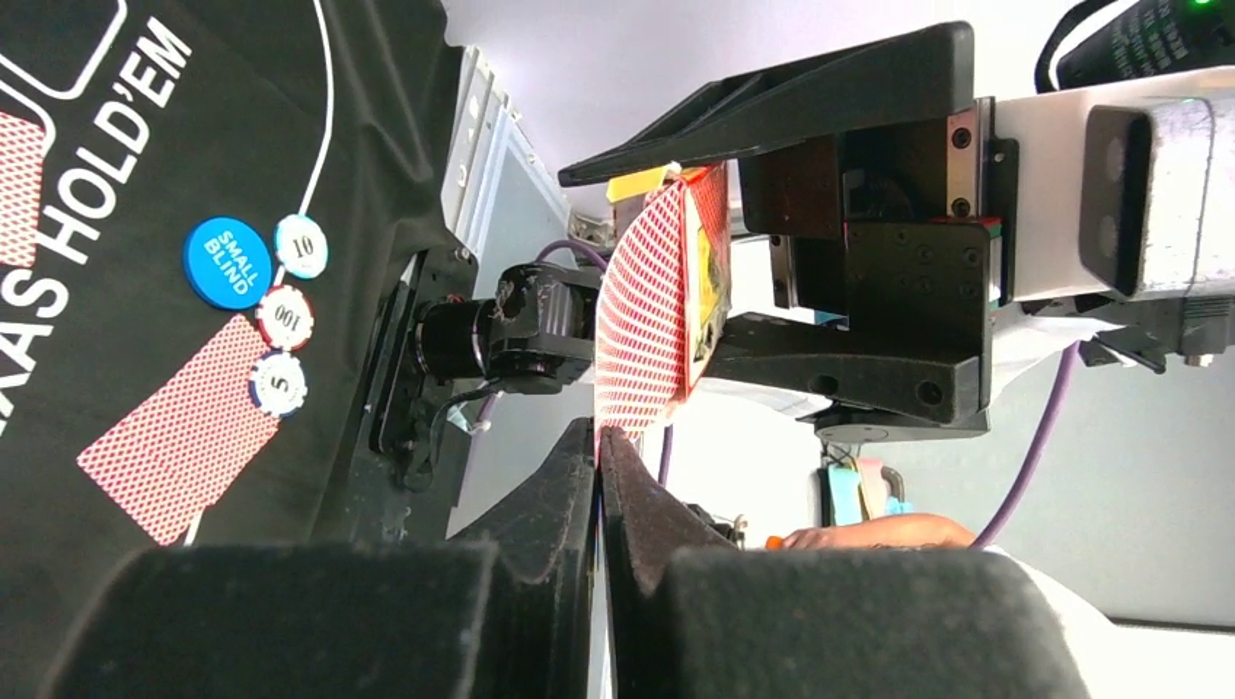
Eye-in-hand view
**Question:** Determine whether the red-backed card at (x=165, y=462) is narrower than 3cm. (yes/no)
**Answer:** no

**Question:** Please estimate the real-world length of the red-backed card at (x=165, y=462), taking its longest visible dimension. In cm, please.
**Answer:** Best guess, 8.5cm.

